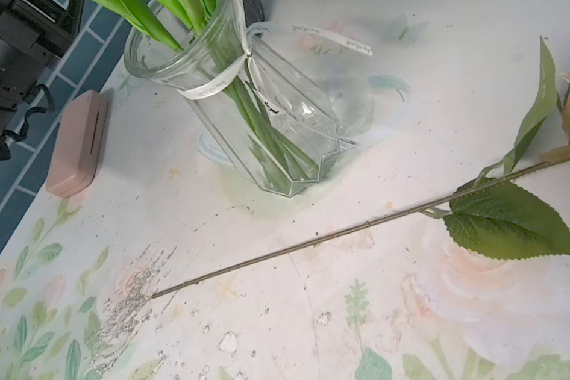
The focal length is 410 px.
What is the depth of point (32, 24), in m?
0.339
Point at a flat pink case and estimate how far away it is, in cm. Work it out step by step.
Location: (76, 143)
Endpoints: (65, 197), (93, 90)
Apparent size = √((93 - 65)² + (197 - 90)²) = 111 px
Actual size ≈ 16.2 cm
Distance = focal length · actual size / apparent size = 410 · 16.2 / 111 = 59.8 cm
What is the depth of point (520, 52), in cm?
36.4
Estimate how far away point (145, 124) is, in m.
0.589
